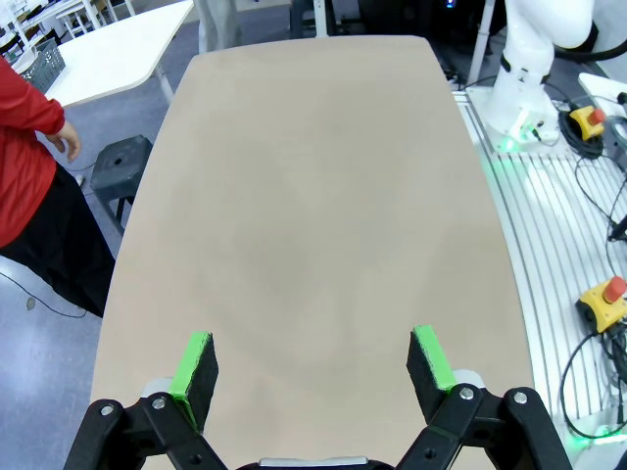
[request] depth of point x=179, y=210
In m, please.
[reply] ~0.551 m.
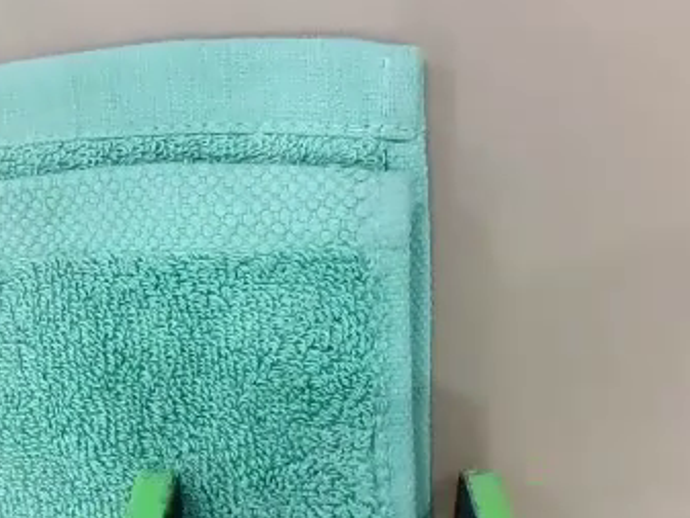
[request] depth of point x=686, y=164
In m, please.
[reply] ~0.139 m.
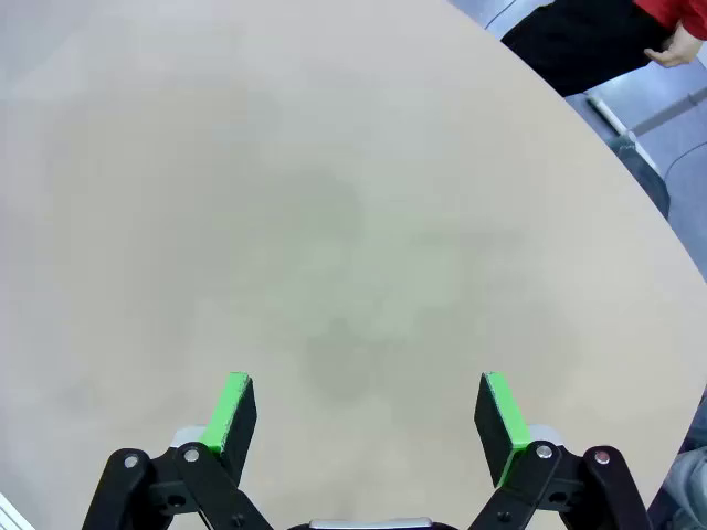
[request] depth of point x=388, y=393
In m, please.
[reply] ~0.262 m.
